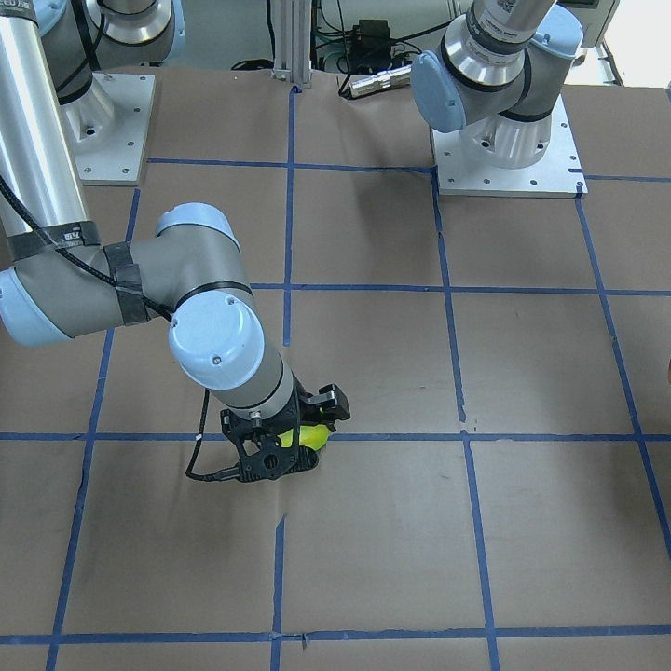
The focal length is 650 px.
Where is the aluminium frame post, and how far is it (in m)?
(291, 19), 1.088 m
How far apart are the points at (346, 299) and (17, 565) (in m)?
0.546
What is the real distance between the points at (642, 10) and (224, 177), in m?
2.401
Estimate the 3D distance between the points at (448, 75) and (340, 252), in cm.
29.5
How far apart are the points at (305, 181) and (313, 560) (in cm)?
61.0
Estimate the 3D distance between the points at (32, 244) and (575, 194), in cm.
85.9
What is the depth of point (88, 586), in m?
0.749
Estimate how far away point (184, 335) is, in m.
0.549
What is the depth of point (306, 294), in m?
0.957
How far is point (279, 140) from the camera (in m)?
1.107
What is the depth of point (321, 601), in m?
0.752
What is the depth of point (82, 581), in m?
0.750
